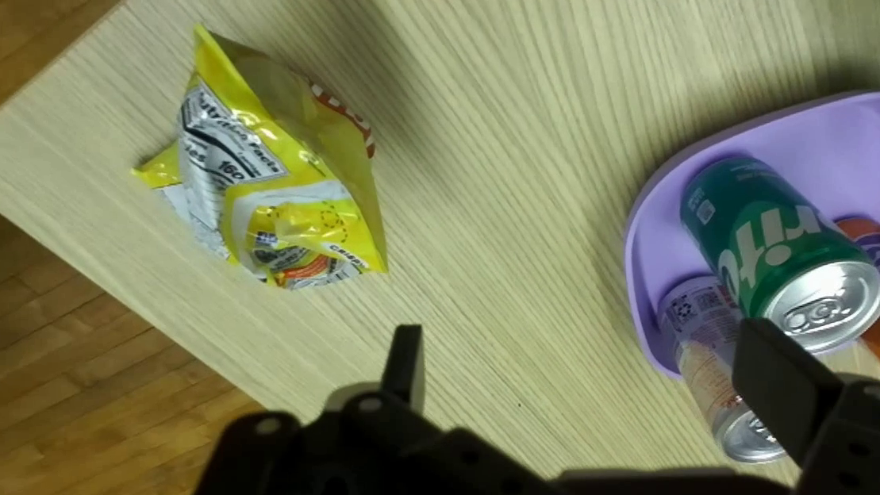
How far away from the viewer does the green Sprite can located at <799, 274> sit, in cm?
roughly 24.9 centimetres
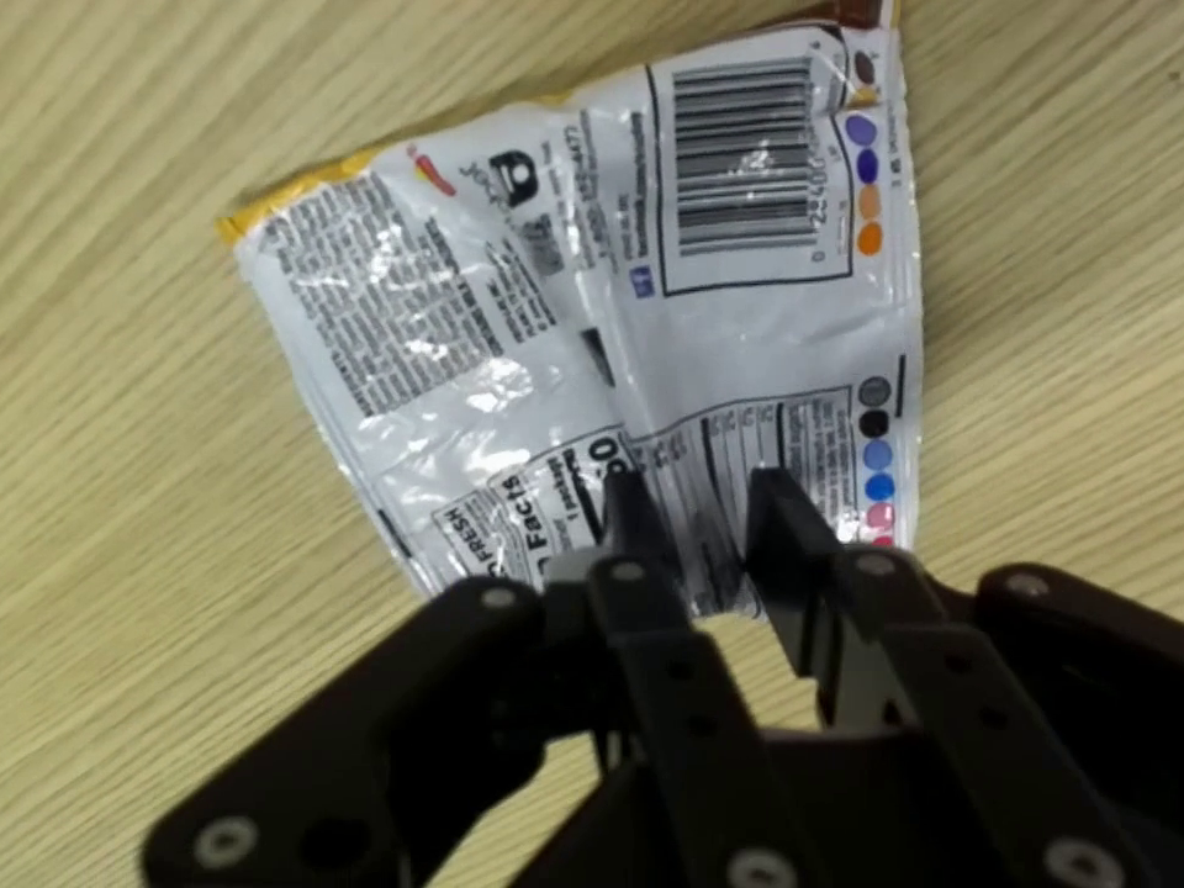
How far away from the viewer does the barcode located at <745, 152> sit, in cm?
roughly 16.2 centimetres
